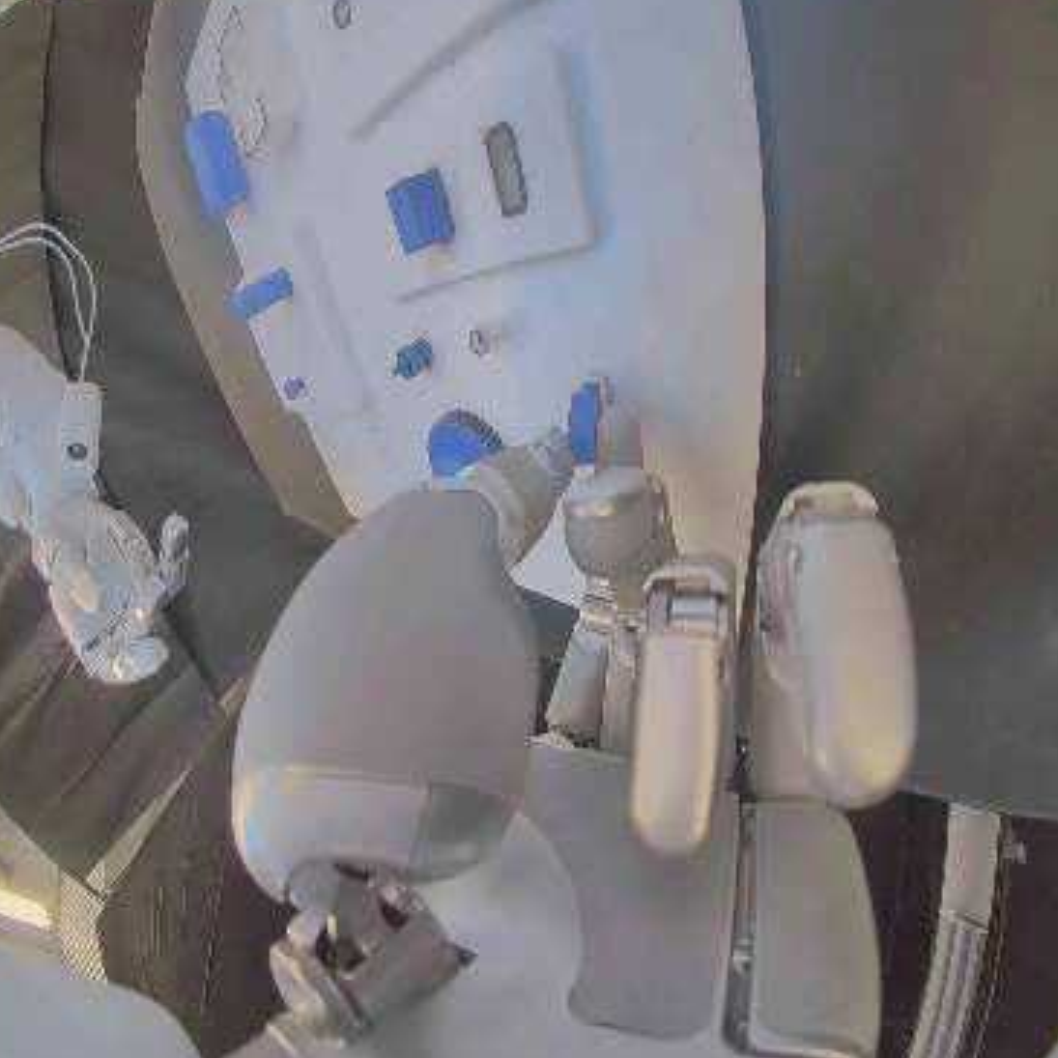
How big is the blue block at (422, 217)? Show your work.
Real size ≈ 2.2 cm
Edges: (411, 179), (431, 245)
Apparent size = sqrt((431 - 411)^2 + (245 - 179)^2) = 69 px
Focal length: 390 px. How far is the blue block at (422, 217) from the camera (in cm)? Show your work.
Depth = focal length * real size / apparent size = 390 * 2.2 / 69 = 12.4 cm
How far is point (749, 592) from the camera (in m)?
0.154
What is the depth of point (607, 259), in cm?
11.7
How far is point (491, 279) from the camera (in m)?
0.147
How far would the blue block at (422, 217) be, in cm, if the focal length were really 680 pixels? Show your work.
Depth = focal length * real size / apparent size = 680 * 2.2 / 69 = 21.7 cm
